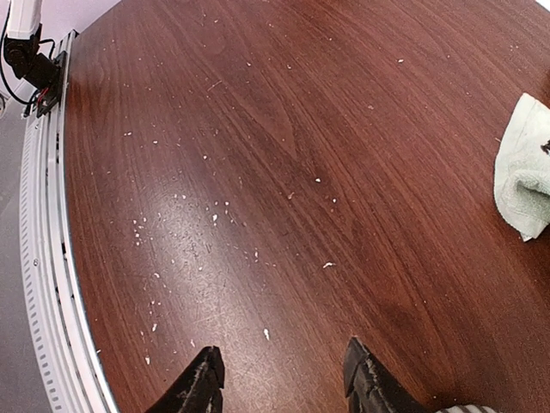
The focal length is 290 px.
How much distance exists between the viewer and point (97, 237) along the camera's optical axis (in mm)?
273

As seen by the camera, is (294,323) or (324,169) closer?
(294,323)

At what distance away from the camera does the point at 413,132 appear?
0.22 meters

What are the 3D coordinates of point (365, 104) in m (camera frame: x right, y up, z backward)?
(0.076, 0.088, -0.240)

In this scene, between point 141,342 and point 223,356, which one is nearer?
point 223,356

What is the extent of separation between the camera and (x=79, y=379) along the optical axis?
0.739ft

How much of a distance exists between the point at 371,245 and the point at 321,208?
0.155 feet

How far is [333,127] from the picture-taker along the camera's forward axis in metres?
0.24

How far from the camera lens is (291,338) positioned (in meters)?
0.20

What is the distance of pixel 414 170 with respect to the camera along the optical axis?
0.692 ft

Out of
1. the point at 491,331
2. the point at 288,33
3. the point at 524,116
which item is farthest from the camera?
the point at 288,33

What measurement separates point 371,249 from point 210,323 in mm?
137

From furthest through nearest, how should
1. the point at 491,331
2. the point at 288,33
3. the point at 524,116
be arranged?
the point at 288,33 > the point at 524,116 > the point at 491,331

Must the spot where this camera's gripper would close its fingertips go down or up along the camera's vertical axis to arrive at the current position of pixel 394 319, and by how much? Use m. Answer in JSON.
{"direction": "down", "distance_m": 0.025}

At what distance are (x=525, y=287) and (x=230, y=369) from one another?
9.26 inches

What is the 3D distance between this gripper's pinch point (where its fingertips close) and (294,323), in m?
0.11

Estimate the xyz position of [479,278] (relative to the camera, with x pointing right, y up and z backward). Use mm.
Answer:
(145, -53, -173)

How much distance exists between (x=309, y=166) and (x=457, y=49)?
207 millimetres

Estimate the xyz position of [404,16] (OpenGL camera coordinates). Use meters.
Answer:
(0.143, 0.215, -0.264)

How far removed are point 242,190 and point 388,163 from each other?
0.399 ft

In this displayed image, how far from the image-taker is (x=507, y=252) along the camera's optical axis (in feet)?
0.56

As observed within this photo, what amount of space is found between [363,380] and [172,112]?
0.31m

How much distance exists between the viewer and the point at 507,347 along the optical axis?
150 millimetres

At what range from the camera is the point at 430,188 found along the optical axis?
203 mm

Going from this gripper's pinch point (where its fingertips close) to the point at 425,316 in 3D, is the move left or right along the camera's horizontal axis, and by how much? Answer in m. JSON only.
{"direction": "right", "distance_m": 0.101}

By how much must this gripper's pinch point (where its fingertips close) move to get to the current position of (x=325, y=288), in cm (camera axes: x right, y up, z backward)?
(3.1, -0.5, -10.9)
